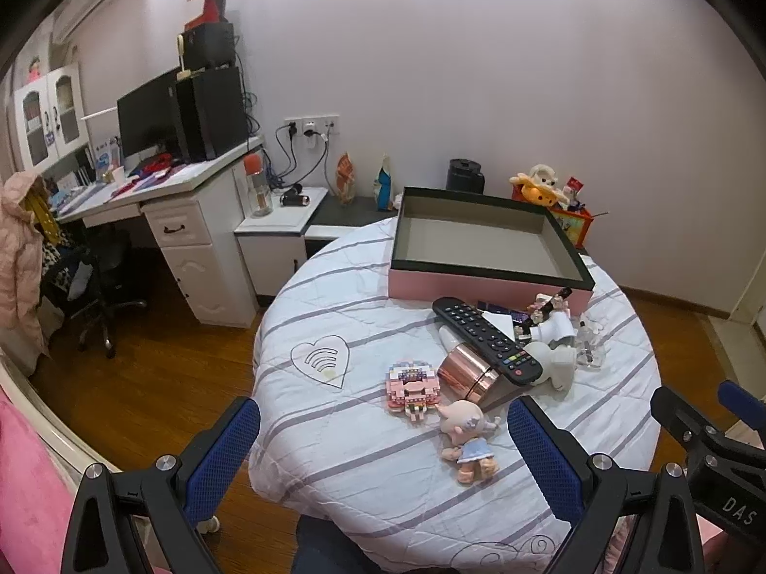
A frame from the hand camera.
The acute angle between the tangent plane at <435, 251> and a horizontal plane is 1 deg.
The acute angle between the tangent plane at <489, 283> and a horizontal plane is 84 deg.
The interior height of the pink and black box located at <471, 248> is 5.3 centimeters.
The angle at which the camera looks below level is 41 deg.
